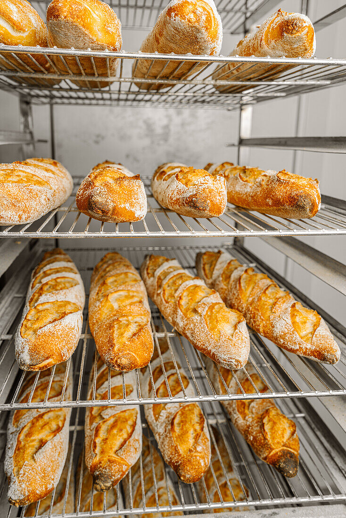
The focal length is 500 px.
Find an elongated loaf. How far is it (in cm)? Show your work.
Location: (176, 418)
Edges: (159, 340), (195, 481)
Apparent span = √((195 - 159)² + (481 - 340)²) = 146 px
Actual span ≈ 21.0 cm
Distance from the camera = focal length · actual span / apparent span = 500 · 21.0 / 146 = 71.9 cm
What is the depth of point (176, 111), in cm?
102.3
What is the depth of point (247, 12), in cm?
92.1
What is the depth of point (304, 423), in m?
0.82
